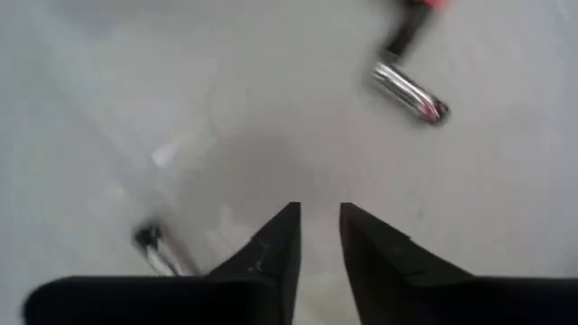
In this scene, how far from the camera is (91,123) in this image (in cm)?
16.1

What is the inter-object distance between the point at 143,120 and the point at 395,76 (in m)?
0.146

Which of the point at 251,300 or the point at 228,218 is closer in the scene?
the point at 251,300

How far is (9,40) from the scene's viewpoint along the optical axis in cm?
15.5

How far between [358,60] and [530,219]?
151mm

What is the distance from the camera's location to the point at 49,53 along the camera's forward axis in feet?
0.517

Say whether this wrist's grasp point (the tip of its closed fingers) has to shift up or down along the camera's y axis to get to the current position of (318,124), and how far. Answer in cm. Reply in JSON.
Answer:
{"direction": "up", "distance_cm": 4.2}

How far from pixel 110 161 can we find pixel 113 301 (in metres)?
0.150

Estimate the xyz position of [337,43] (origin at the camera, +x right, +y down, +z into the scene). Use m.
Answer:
(0.027, -0.071, 0.172)

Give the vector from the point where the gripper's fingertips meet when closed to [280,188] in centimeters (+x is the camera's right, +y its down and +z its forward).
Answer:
(-1.7, -0.5, 6.3)

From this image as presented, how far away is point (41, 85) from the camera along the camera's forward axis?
15.8 cm

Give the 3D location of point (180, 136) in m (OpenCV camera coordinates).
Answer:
(-0.063, -0.016, 0.166)

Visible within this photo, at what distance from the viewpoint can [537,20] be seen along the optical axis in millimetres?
183

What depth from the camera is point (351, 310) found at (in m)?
0.178

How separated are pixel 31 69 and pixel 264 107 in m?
0.127

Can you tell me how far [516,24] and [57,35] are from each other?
270mm

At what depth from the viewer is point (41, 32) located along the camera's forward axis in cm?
15.7

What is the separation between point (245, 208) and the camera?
170 millimetres

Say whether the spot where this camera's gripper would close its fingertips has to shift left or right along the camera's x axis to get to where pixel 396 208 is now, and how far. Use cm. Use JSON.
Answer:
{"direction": "right", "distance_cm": 5.3}

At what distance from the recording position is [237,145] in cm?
16.9

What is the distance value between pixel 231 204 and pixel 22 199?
4.47 inches

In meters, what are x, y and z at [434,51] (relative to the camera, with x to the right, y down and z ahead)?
(0.087, -0.069, 0.178)

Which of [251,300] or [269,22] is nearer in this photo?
[251,300]

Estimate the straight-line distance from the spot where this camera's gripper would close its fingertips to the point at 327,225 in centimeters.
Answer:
6.9
